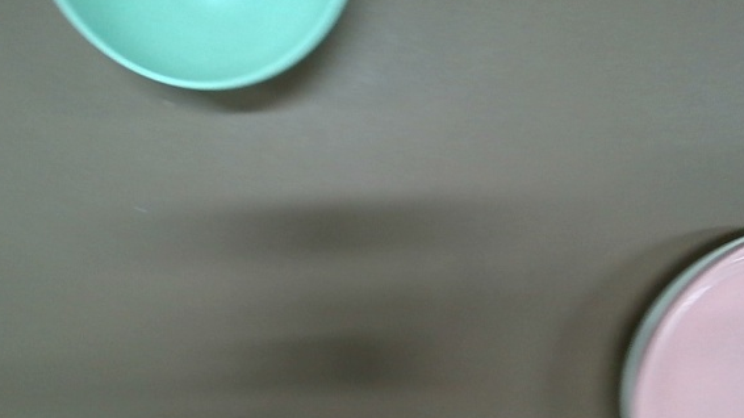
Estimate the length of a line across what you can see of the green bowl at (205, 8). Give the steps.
Actual size ≈ 11.3 cm
Opposite edges: (67, 19), (337, 19)
Size in the image = 337 - 67 = 270 px
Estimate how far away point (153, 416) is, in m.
0.317
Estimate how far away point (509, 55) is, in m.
0.282
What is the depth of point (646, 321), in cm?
31.2
